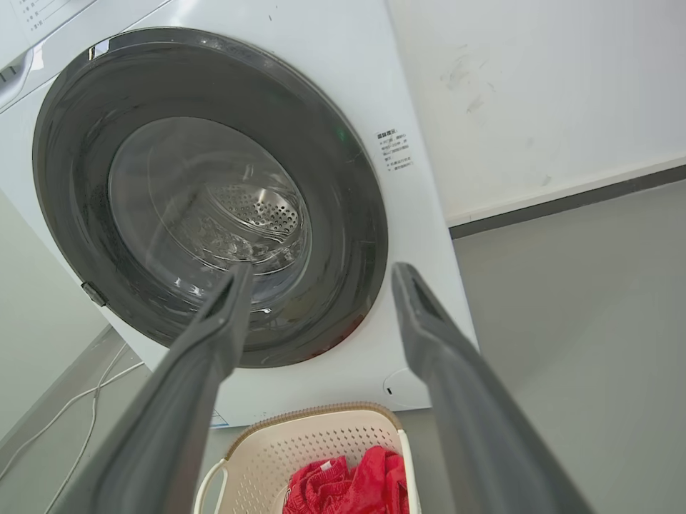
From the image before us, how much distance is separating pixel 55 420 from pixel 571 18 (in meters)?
1.87

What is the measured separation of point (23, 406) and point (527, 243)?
1.62 m

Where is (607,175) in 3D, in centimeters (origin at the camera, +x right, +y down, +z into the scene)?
(71.5, -22.2, 99.4)

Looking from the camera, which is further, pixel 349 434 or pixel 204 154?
pixel 349 434

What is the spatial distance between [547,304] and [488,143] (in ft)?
1.48

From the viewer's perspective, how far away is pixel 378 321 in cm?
55.6

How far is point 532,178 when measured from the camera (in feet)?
3.34

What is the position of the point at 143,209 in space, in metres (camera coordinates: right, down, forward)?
(-0.314, -0.075, 0.532)

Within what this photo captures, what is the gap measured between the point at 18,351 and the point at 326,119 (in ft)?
4.39

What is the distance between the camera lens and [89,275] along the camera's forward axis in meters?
0.52

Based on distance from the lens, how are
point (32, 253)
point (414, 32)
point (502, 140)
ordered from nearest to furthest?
point (414, 32), point (502, 140), point (32, 253)

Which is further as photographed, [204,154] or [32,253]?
[32,253]

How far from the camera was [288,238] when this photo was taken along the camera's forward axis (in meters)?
0.55

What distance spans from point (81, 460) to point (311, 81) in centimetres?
111.0

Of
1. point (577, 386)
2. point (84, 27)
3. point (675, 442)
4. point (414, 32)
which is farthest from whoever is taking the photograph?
point (414, 32)

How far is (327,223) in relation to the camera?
1.449 feet

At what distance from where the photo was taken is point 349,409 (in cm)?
57.6

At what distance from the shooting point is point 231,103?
1.224 ft

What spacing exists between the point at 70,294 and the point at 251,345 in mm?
1119

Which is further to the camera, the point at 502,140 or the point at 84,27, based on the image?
the point at 502,140

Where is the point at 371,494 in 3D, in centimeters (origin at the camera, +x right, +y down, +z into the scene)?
(4.0, 34.4, 51.1)

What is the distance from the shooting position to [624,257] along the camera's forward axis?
0.84 meters

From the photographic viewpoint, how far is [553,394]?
64.1 centimetres
